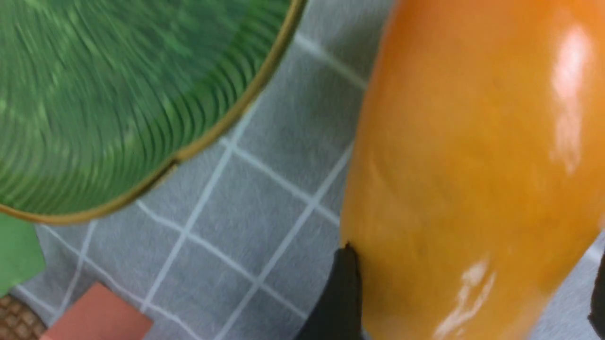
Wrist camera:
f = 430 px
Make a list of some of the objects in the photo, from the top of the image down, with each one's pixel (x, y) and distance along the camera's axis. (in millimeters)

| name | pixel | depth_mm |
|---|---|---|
| green leaf-shaped plate | [99, 99] | 171 |
| green block | [21, 258] | 209 |
| red block | [99, 314] | 202 |

